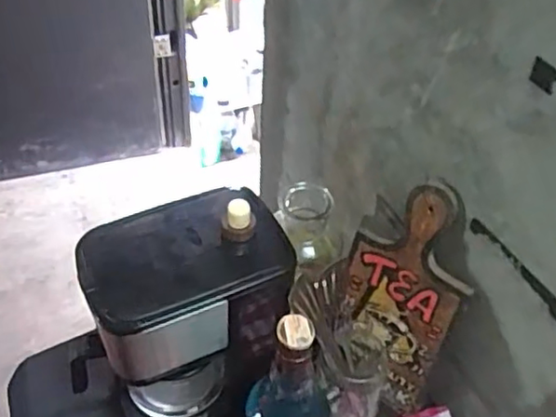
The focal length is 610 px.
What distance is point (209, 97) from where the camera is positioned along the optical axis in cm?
267.6

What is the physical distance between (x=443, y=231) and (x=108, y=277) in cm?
34.7

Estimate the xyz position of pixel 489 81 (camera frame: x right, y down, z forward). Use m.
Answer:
(0.192, -0.117, 0.563)

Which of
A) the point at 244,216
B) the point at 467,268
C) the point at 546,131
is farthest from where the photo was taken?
the point at 467,268

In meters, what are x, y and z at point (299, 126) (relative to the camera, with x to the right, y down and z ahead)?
(0.035, -0.139, 1.012)

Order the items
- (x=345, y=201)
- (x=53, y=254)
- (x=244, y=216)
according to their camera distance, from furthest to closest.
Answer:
(x=53, y=254)
(x=345, y=201)
(x=244, y=216)

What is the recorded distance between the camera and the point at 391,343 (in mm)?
736

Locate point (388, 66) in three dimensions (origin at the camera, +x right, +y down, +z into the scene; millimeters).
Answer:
(127, -165, 703)

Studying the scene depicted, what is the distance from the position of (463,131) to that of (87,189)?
1.866m

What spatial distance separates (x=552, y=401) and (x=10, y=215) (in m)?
1.804

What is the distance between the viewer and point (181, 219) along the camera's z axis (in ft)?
2.051

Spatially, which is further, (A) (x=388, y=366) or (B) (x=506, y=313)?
(A) (x=388, y=366)

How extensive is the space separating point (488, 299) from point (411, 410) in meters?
0.197

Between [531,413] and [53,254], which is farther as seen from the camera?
[53,254]

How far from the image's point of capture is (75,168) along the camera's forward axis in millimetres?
2193

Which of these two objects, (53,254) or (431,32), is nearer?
(431,32)

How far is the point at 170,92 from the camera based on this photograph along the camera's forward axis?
217.9 centimetres

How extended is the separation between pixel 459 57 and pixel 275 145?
512 millimetres

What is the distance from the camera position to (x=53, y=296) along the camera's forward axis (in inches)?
70.37

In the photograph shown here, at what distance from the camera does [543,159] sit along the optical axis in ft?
1.702

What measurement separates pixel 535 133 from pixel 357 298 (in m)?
0.307

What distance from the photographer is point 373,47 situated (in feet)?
2.370

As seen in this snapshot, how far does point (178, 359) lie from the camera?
59.6 cm
